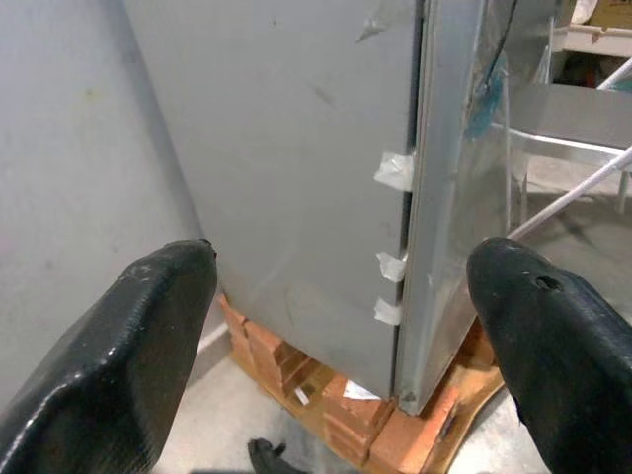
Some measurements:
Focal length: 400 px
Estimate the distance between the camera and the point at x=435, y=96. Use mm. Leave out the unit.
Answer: 302
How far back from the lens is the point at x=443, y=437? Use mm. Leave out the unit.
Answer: 753
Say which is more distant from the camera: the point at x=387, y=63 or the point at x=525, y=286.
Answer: point at x=387, y=63
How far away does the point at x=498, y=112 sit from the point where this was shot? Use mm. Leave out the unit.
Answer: 366
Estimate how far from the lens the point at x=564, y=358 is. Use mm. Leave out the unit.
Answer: 66
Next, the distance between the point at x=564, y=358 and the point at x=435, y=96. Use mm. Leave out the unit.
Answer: 273
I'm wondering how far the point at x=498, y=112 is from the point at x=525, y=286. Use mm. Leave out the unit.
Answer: 340
